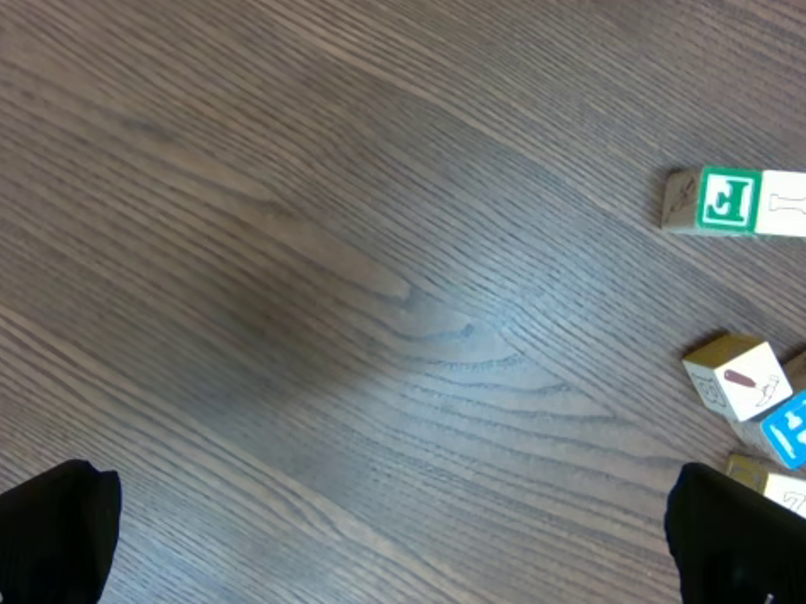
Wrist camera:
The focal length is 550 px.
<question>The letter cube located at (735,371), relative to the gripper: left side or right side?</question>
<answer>Easy: right.</answer>
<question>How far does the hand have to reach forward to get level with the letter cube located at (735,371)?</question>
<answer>Looks like 157 millimetres.</answer>
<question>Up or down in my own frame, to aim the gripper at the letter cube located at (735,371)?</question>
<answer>The gripper should go down.</answer>
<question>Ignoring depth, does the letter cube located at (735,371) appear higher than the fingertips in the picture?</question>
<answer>Yes.</answer>
